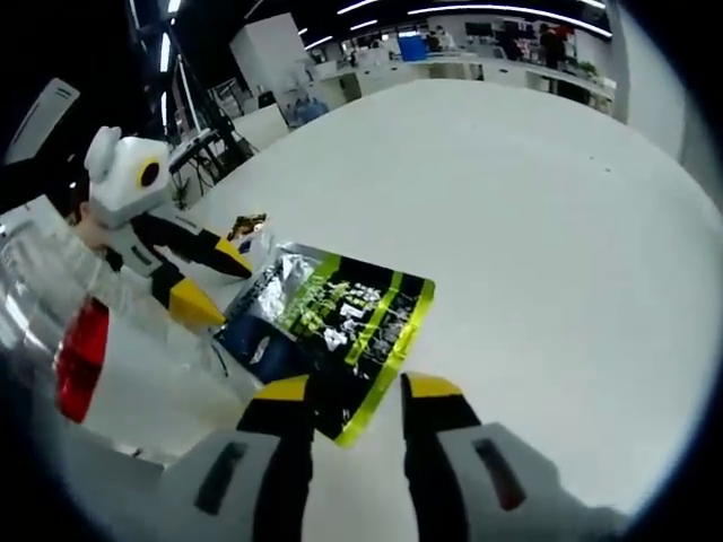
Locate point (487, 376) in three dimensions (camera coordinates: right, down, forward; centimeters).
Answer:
(7.0, 5.8, 10.8)

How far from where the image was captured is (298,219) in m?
0.252

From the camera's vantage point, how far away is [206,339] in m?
0.181

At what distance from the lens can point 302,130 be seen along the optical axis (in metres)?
0.537

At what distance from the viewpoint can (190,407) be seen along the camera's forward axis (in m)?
0.141

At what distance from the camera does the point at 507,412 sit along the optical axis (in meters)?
0.091

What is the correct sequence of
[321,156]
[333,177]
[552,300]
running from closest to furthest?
[552,300], [333,177], [321,156]

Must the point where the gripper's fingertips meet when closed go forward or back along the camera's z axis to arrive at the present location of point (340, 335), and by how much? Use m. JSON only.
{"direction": "forward", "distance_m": 0.023}

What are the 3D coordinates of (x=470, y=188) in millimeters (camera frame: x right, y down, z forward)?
(109, -81, 206)

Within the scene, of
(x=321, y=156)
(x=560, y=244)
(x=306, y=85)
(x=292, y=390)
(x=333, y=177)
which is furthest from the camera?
(x=306, y=85)

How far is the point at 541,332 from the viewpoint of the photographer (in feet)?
0.360

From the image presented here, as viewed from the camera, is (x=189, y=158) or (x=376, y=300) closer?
(x=376, y=300)

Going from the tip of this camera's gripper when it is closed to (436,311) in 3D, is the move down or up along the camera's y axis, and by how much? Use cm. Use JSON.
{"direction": "up", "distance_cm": 3.0}

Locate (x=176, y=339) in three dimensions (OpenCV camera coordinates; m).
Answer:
(-0.199, 0.075, 0.195)

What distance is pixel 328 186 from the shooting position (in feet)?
0.920

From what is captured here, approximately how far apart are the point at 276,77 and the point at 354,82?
1.357 m

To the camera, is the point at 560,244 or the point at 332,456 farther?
the point at 560,244

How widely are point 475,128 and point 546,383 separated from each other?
0.363m

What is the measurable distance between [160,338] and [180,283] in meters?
0.154

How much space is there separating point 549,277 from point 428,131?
0.296 metres

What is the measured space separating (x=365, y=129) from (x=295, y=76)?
3.732 m

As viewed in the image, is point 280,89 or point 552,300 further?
point 280,89

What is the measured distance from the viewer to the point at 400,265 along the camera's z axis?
0.566ft

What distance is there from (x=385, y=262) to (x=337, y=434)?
0.124 metres

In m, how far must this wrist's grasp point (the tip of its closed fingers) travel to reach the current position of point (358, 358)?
0.016

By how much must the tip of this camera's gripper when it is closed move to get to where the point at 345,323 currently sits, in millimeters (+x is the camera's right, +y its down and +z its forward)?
(-21, -20, 28)

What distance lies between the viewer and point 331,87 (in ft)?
8.665
